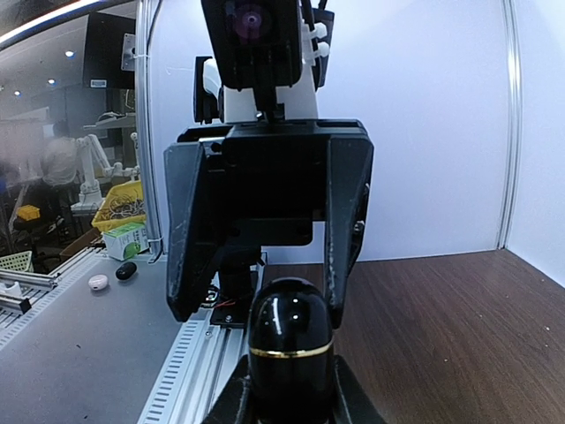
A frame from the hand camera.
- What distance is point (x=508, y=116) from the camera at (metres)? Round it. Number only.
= 0.67
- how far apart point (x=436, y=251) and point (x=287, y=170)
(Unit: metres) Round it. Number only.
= 0.76
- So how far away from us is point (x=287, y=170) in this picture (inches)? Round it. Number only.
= 6
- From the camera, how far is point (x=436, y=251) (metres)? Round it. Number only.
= 0.77
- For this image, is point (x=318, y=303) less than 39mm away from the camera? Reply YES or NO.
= NO
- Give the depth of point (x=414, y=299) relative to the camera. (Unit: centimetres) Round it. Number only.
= 54
